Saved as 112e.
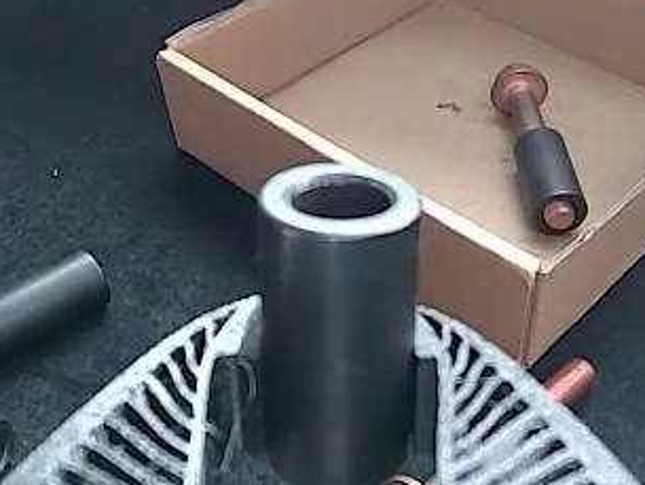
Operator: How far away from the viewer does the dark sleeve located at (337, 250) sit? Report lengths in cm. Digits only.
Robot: 11.2
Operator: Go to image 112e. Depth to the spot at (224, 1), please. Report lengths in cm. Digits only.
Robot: 42.9
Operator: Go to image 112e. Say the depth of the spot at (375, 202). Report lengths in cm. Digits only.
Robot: 12.4
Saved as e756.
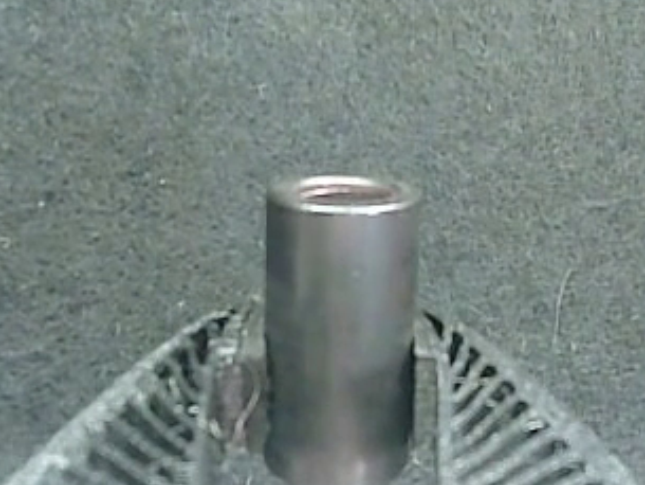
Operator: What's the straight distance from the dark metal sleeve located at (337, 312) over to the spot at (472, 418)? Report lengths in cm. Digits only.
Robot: 2.1
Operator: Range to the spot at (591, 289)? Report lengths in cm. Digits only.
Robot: 17.3
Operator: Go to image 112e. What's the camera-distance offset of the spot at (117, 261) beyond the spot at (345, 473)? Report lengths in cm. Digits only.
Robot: 17.8
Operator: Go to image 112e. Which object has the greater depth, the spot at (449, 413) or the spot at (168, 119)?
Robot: spot at (168, 119)
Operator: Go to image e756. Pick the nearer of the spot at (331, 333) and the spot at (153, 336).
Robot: spot at (331, 333)
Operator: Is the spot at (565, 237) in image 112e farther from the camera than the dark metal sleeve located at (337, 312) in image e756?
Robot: yes
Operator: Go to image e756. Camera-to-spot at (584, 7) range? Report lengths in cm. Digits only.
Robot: 18.4
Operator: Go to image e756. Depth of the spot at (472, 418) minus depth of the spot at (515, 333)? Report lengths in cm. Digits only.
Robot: -5.8
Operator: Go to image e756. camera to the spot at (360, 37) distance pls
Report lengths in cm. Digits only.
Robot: 17.2
